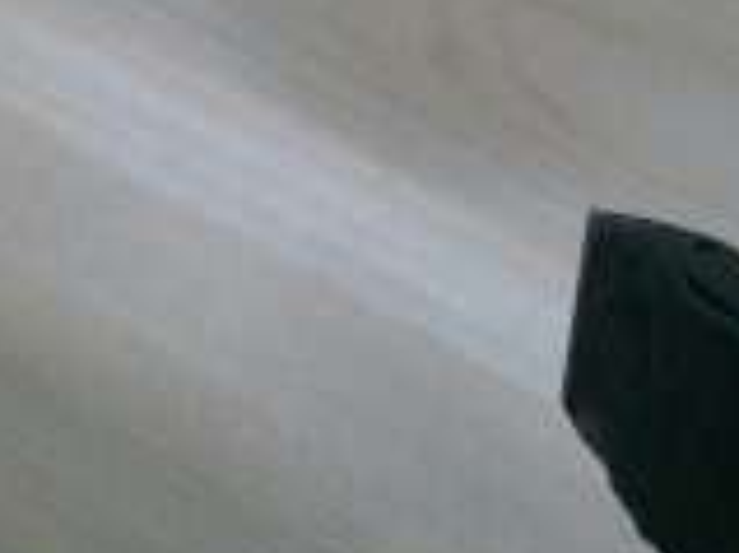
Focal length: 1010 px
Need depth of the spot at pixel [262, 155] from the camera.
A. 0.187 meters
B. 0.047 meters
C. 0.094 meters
A
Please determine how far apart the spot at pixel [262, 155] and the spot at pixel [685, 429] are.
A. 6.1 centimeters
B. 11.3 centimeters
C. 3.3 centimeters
B
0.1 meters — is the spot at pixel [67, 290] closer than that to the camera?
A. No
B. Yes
A
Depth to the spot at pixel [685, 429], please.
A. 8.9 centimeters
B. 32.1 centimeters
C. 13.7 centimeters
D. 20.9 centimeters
A
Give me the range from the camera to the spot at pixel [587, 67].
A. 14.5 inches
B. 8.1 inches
B
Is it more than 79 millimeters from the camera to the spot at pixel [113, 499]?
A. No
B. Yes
B
